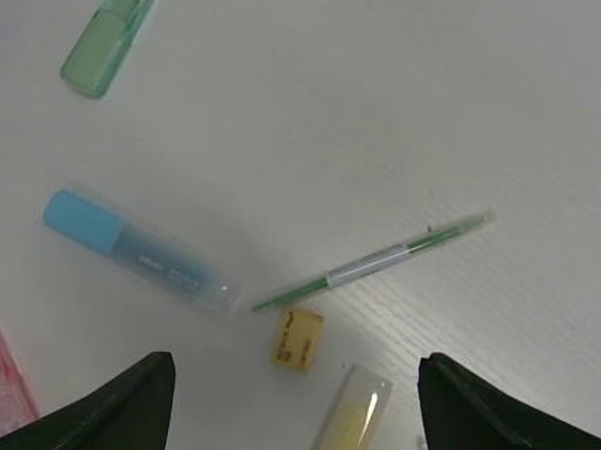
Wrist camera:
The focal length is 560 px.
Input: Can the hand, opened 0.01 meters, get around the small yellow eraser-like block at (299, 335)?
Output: no
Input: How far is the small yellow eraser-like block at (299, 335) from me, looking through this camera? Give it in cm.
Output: about 30.4 centimeters
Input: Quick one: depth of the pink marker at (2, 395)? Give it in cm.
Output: about 31.5 centimeters
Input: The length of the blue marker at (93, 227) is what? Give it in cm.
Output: about 11.7 centimeters
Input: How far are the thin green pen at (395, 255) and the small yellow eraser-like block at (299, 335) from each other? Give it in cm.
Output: about 7.0 centimeters
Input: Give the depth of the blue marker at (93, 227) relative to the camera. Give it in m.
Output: about 0.312 meters
